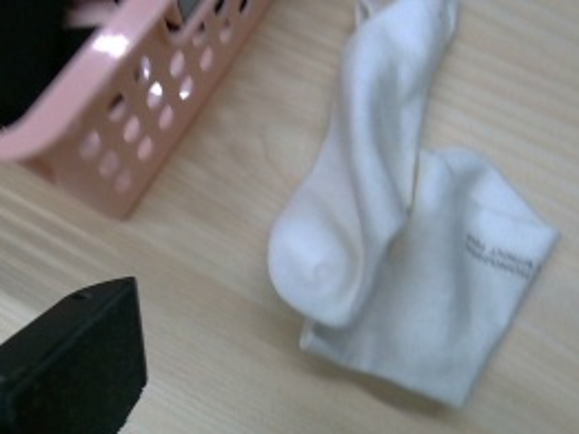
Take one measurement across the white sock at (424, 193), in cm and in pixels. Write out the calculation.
Actual size ≈ 10.3 cm
Opposite edges: (320, 153), (552, 242)
Apparent size = sqrt((552 - 320)^2 + (242 - 153)^2) = 248 px
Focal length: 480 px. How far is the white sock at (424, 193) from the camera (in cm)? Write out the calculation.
Distance from the camera = focal length * actual size / apparent size = 480 * 10.3 / 248 = 19.9 cm
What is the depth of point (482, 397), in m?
0.19
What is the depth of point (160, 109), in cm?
18.0
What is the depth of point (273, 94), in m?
0.21
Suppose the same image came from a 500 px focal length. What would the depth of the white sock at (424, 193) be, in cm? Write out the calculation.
Distance from the camera = focal length * actual size / apparent size = 500 * 10.3 / 248 = 20.8 cm
